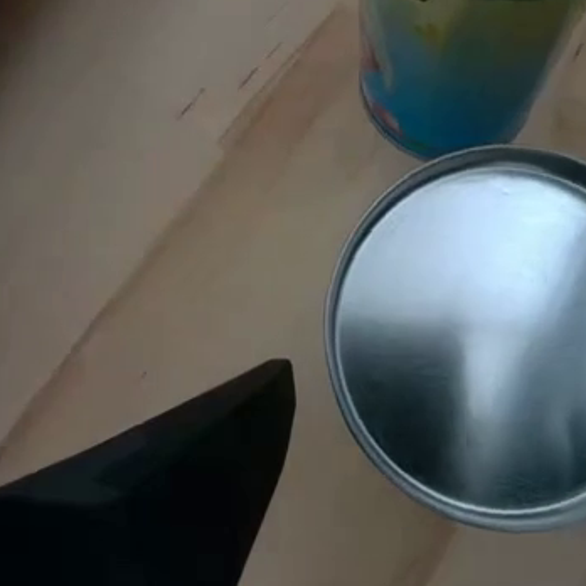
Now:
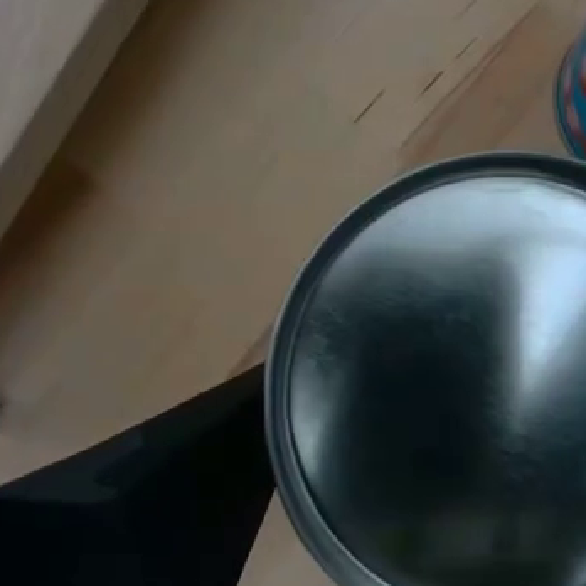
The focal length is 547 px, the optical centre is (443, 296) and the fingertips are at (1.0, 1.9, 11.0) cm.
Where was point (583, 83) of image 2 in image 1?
[363, 60]
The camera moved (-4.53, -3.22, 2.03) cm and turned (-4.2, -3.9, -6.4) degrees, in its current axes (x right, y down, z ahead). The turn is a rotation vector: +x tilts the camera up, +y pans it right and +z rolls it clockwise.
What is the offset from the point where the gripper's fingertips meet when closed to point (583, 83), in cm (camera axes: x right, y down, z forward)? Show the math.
In image 1: (363, 60)
Lens distortion: small
Corrected for the turn = (363, 60) rotated by (4.2, 3.9, 6.4) degrees = (428, 7)
Shift in x = 428 − 583 = -155 px
Pixels from centre = 428 − 443 = -15 px
Depth = (focal length × move right − pixels from centre × move ahead) ÷ shift = (547 × (-4.53) − (-15) × 2.03) ÷ (-155) = (-2477.91 − (-30.45)) ÷ (-155) = -2447.46 ÷ (-155) = 15.8 cm
Right of the camera = (x − centre x) × depth ÷ focal length = (583 − 443) × 15.8 ÷ 547 = 4.0 cm
Down from the camera = (y − centre y) × depth ÷ focal length = (83 − 296) × 15.8 ÷ 547 = -6.2 cm
From the fingertips = (right, down, depth) − fingertips = (4.0, -6.2, 15.8) − (1.0, 1.9, 11.0) = (3.0, -8.1, 4.8) cm
If I closed now, would that point be between the fingertips? no
